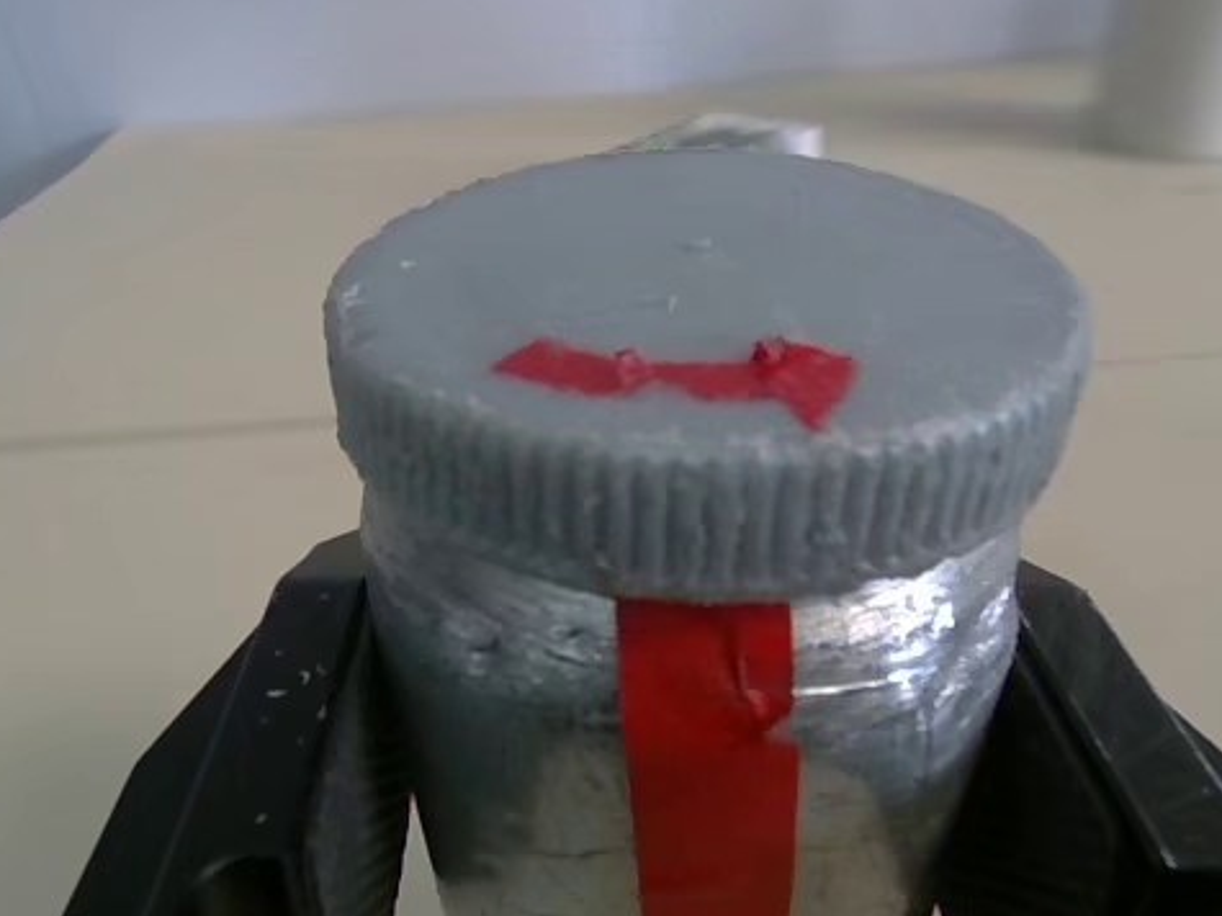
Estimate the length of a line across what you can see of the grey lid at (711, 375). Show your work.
Actual size: about 4.4 cm
Endpoints: (333, 375), (1081, 375)
Size in the image = 1081 - 333 = 748 px
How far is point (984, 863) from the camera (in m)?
0.07
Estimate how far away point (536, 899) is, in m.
0.07
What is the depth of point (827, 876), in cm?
6.4
